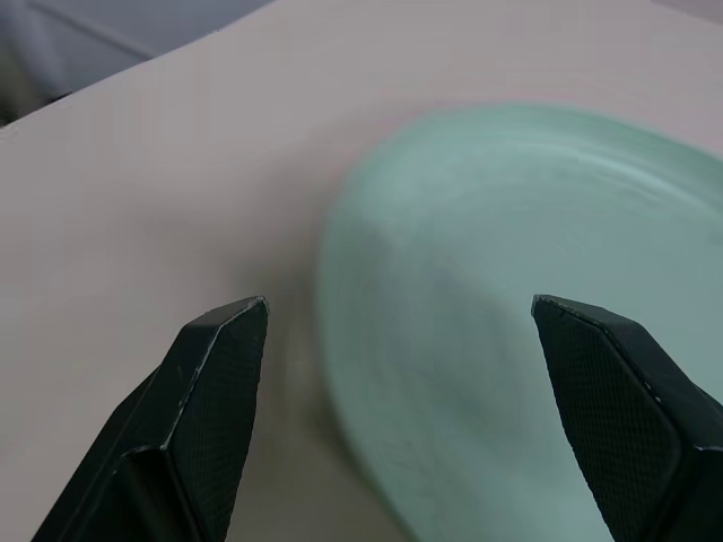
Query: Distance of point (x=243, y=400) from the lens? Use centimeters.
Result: About 8.3 cm
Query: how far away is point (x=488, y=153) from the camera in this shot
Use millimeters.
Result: About 189 mm
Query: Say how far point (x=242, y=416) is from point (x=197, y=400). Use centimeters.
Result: About 1.9 cm
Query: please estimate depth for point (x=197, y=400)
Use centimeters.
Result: About 6.5 cm
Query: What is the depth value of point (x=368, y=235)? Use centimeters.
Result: About 15.0 cm
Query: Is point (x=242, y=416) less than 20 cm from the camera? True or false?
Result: True
